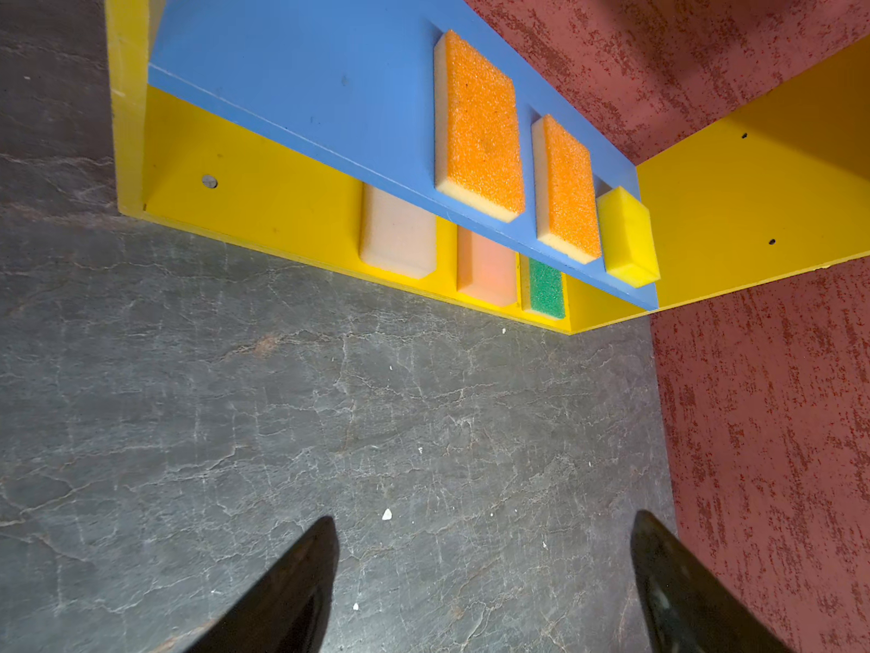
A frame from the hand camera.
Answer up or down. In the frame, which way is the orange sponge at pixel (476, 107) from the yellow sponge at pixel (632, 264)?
Up
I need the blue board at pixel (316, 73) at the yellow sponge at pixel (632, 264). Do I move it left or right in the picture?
Right
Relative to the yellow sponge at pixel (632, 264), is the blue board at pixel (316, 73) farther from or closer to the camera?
Closer
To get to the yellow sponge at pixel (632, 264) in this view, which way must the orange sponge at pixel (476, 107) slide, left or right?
Right
